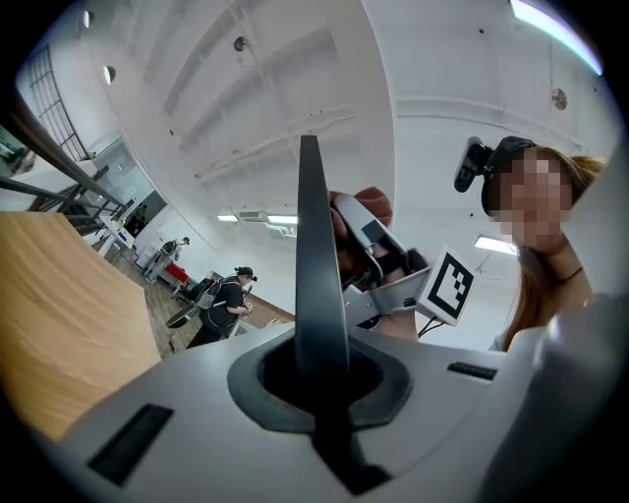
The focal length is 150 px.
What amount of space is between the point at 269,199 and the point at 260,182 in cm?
52.7

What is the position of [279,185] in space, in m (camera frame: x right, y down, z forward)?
(-0.768, -1.513, 3.211)

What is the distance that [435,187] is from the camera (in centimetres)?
182.7

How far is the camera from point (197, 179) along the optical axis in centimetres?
446.8

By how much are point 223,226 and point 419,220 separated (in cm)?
663.1

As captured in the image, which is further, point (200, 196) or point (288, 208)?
point (200, 196)

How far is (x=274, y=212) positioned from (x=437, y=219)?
12.654 ft

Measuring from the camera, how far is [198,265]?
4942mm

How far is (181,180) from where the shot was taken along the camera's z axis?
4053 millimetres

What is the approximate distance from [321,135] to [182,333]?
443.4cm

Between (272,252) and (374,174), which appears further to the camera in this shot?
(272,252)

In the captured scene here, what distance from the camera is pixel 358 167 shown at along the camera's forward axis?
86.66 inches

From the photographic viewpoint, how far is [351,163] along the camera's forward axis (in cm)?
219.5

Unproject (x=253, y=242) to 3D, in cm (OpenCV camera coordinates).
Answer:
(-233.8, -35.9, 558.0)

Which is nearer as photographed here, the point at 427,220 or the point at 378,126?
the point at 378,126

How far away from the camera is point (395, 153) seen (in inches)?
31.42

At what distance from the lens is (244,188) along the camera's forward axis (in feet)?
12.560
